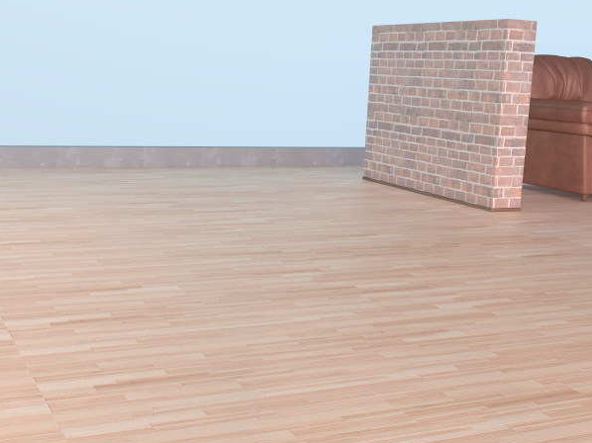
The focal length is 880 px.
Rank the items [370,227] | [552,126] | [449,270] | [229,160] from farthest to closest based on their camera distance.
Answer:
[229,160] → [552,126] → [370,227] → [449,270]

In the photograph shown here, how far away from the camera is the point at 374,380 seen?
213 cm

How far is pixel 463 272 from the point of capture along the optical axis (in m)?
3.36

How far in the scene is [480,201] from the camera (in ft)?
16.5

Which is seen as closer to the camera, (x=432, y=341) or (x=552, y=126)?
(x=432, y=341)

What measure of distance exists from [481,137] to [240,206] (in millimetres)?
1437

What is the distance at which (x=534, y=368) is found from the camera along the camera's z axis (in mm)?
2276

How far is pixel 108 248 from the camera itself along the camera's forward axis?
346 centimetres

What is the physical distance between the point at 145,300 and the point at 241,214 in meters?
1.74

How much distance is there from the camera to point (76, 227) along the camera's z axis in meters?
3.86

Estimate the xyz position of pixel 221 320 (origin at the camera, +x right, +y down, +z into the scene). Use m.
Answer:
(-0.22, 0.29, 2.55)

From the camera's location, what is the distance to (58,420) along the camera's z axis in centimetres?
179

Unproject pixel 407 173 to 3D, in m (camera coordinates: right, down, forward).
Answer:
(0.72, -0.31, 5.68)

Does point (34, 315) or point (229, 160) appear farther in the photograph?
point (229, 160)

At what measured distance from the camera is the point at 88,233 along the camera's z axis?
12.3 ft

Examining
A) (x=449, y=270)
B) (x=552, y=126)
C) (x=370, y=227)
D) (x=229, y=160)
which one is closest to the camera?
(x=449, y=270)

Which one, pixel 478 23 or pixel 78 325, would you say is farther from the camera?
pixel 478 23

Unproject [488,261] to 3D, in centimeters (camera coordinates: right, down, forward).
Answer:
(78, 16, 358)

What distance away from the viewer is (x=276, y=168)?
6.57 metres

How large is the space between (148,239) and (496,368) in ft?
6.04

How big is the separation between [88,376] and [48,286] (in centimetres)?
87

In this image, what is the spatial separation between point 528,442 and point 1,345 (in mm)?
1308

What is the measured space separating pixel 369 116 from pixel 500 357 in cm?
388
